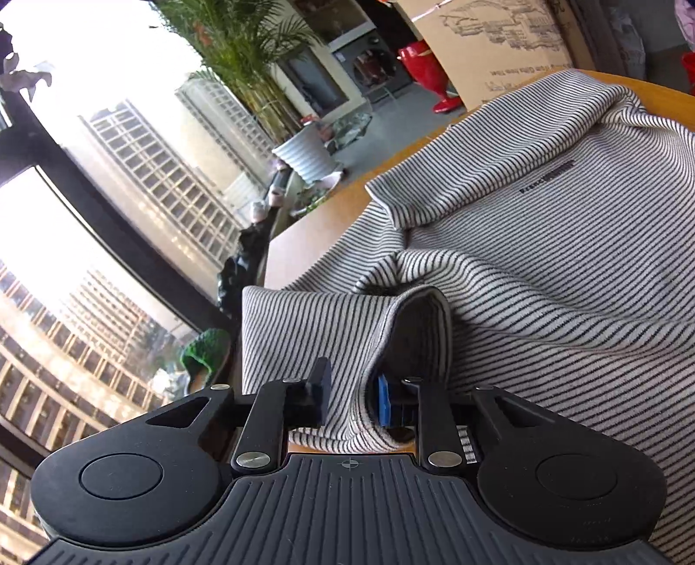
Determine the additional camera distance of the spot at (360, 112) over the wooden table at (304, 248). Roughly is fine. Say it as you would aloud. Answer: two hundred ninety-one centimetres
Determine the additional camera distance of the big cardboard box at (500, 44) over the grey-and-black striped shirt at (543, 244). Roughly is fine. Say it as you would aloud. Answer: forty-three centimetres
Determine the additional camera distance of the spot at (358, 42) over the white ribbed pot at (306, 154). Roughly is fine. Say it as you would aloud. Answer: one hundred nine centimetres
